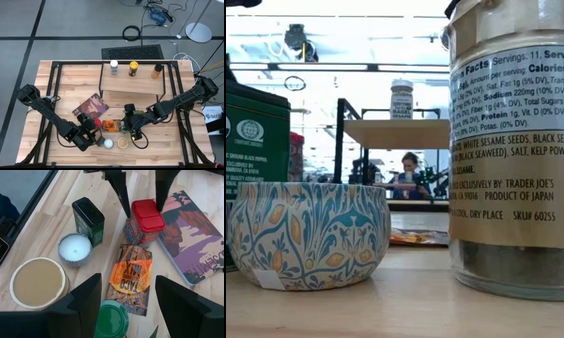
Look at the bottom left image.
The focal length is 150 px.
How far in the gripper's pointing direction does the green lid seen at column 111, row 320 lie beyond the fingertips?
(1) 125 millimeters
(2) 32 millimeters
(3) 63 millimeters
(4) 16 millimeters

2

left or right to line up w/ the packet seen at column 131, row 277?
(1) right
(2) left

1

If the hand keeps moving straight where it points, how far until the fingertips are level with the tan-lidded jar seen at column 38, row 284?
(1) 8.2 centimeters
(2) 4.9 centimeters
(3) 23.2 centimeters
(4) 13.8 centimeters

2

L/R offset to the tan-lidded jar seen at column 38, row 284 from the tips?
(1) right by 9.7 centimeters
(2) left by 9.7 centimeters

2

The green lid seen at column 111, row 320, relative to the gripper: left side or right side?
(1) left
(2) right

1

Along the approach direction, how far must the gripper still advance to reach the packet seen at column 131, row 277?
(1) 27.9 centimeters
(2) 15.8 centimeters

2

